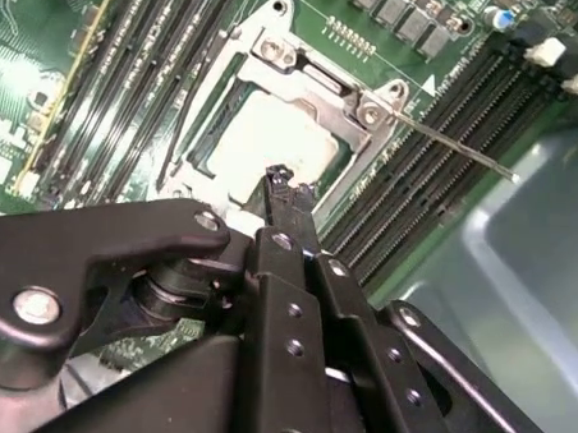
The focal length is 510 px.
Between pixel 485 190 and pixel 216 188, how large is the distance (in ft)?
0.38

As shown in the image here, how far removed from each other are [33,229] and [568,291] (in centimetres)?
17.0

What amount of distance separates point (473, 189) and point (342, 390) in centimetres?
15.7

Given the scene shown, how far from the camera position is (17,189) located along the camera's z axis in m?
0.21

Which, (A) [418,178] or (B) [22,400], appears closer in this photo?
(B) [22,400]

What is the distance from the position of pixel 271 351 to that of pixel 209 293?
0.122 ft

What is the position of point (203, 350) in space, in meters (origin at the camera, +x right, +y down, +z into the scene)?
(-0.014, 0.022, 0.083)

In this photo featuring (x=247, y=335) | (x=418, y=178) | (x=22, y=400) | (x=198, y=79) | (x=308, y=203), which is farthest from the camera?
(x=418, y=178)

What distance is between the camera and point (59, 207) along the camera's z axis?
0.19m

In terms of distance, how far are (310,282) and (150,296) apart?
4.0 centimetres

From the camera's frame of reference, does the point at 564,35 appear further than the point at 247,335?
Yes

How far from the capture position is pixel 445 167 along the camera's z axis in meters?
0.22

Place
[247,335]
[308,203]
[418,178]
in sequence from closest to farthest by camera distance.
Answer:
[247,335], [308,203], [418,178]

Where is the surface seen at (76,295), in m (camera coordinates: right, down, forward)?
(-0.032, 0.012, 0.074)

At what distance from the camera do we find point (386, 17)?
7.26 inches

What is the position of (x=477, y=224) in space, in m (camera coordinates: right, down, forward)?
(0.082, 0.004, 0.231)

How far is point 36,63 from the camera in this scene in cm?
18.4

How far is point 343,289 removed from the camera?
12.2 centimetres

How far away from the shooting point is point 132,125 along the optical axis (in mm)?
197

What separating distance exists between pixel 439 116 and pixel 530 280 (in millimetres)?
71

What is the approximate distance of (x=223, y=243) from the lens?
0.12 metres

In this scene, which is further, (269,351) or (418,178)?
(418,178)

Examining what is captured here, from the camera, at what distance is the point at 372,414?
0.283ft
